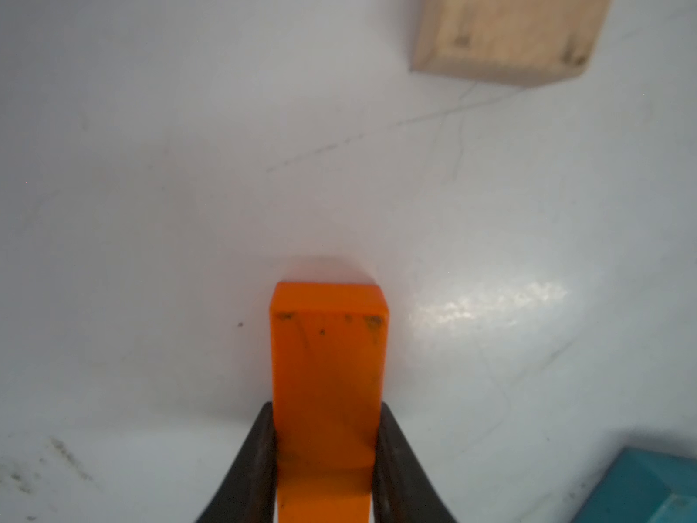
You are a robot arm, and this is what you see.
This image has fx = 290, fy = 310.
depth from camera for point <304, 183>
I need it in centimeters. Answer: It's roughly 7.1 cm from the lens.
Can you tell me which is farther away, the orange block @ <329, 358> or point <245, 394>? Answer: Point <245, 394> sits farther back.
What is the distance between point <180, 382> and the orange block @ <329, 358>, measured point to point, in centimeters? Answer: I get 5.3 cm.
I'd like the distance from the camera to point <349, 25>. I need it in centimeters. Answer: 6.0 cm from the camera.
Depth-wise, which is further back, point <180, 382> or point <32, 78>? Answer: That's point <180, 382>.
